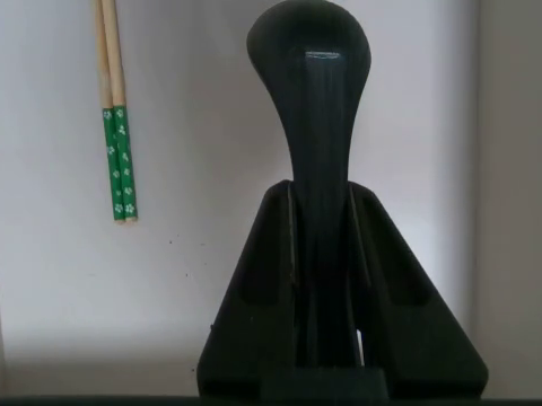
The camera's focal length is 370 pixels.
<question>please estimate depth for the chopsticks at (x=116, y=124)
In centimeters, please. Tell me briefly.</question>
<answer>24.2 centimeters, roughly.</answer>
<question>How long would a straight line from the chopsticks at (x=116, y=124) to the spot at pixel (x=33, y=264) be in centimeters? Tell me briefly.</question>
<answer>11.3 centimeters or so.</answer>
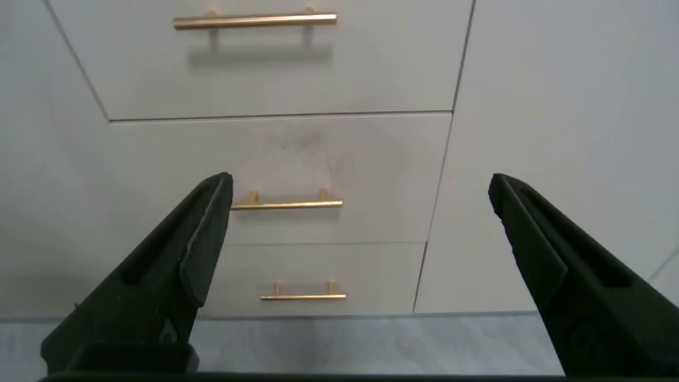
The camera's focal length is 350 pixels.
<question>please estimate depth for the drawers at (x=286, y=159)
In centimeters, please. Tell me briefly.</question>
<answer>41.4 centimeters, roughly.</answer>
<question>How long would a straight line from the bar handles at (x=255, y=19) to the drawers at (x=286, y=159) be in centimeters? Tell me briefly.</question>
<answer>16.6 centimeters or so.</answer>
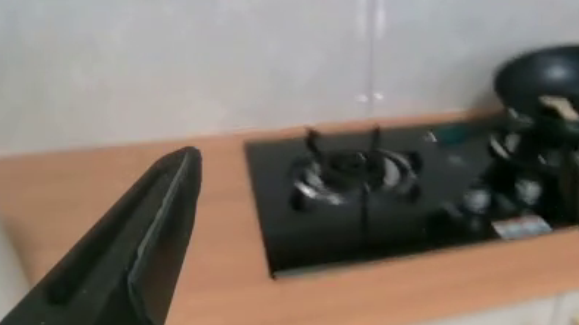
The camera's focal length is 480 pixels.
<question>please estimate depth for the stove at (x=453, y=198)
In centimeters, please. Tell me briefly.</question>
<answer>69.9 centimeters, roughly.</answer>
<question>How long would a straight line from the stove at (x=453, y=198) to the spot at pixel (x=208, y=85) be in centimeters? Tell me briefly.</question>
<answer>52.3 centimeters or so.</answer>
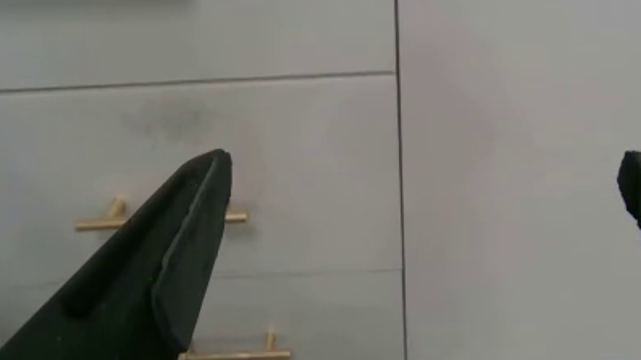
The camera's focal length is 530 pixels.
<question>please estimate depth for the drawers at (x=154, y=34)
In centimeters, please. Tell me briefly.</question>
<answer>35.1 centimeters, roughly.</answer>
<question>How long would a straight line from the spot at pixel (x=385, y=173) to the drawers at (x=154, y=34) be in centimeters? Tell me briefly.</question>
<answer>19.4 centimeters or so.</answer>
